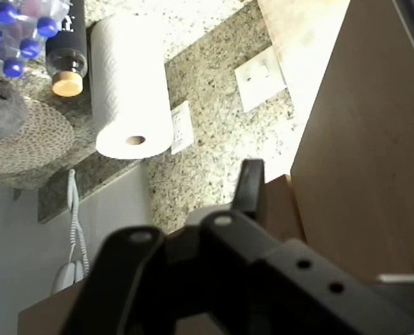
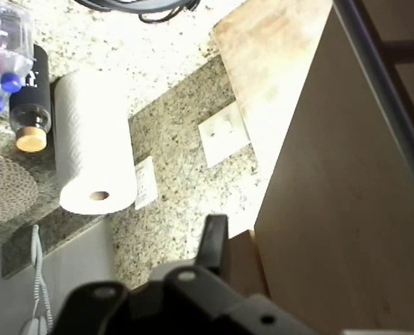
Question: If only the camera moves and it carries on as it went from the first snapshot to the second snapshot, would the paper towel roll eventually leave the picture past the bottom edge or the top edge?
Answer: the bottom edge

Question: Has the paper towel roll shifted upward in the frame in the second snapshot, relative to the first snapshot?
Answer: no

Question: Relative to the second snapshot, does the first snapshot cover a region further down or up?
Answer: down

